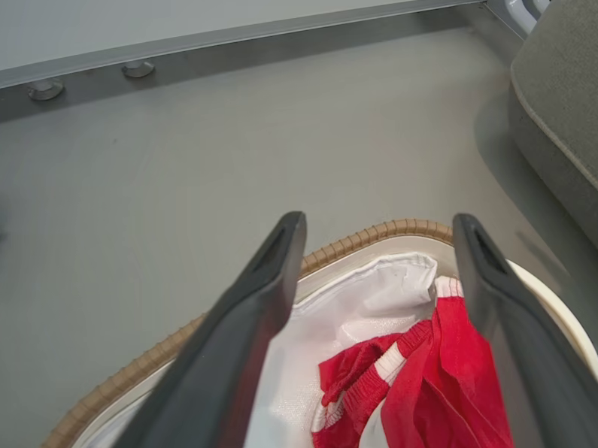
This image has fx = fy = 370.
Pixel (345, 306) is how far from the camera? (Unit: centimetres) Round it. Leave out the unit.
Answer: 29
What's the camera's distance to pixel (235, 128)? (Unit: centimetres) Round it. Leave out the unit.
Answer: 47
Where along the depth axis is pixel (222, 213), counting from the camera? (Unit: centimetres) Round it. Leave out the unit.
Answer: 42
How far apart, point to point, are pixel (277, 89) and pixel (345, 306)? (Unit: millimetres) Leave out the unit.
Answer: 337
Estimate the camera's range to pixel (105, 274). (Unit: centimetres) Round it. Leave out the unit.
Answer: 38
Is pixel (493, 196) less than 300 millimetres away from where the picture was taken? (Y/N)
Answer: N
